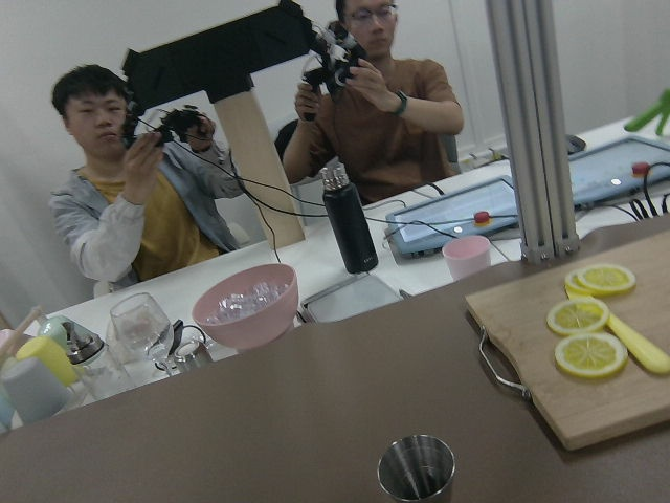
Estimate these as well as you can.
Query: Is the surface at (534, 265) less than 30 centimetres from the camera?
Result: No.
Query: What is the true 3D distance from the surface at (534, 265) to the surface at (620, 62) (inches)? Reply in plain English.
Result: The vector from the surface at (534, 265) to the surface at (620, 62) has a length of 97.1 inches.
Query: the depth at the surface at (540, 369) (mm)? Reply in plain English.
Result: The surface at (540, 369) sits 460 millimetres from the camera.
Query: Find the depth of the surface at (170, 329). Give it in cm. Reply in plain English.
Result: Looking through the camera, the surface at (170, 329) is about 76.1 centimetres away.
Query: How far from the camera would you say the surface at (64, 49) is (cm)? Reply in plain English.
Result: Measured from the camera, the surface at (64, 49) is 215.9 centimetres away.
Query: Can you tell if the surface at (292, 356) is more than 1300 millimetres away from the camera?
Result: No.
